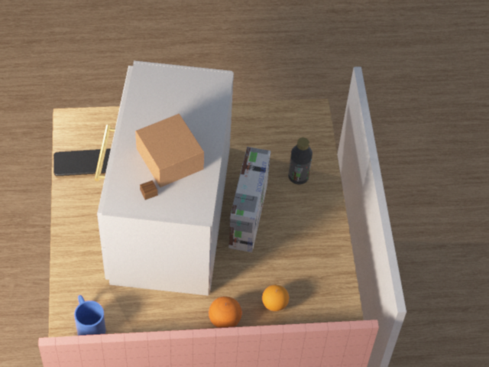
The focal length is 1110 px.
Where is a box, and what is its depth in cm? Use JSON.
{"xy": [249, 199], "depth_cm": 263.6}
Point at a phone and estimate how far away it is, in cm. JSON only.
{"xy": [79, 162], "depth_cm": 285.6}
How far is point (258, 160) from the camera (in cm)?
270.2
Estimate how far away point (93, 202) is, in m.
2.797
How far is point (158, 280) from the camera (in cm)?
262.3
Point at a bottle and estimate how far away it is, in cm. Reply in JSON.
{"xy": [300, 162], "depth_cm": 277.5}
